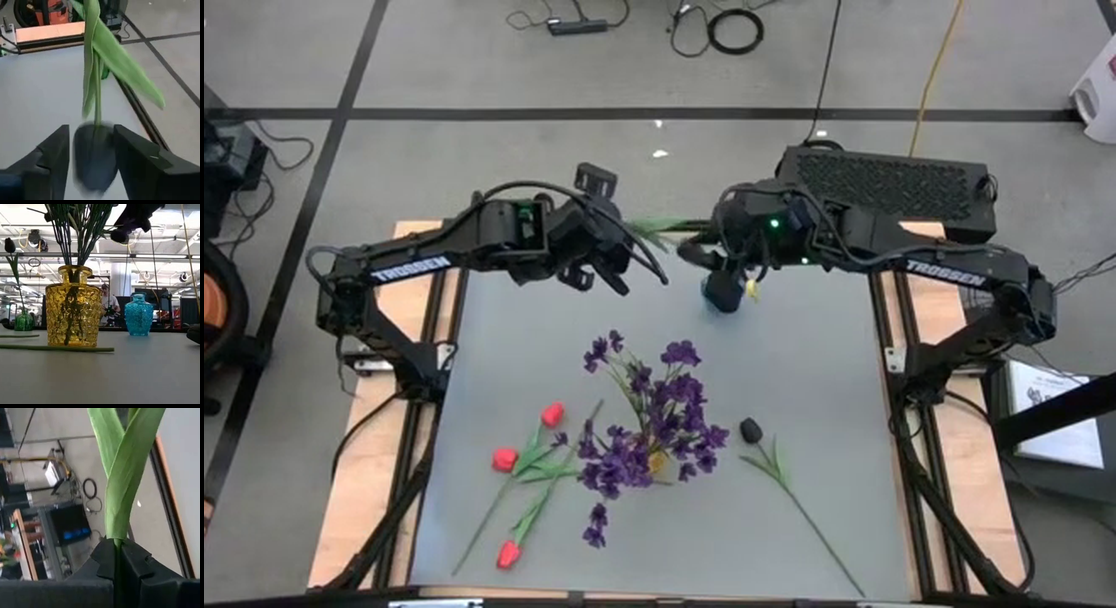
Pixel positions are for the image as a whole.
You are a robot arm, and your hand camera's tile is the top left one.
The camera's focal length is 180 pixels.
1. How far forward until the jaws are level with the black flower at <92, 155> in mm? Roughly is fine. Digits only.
11
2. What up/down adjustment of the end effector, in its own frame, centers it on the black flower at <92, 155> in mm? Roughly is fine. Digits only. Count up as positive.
-26
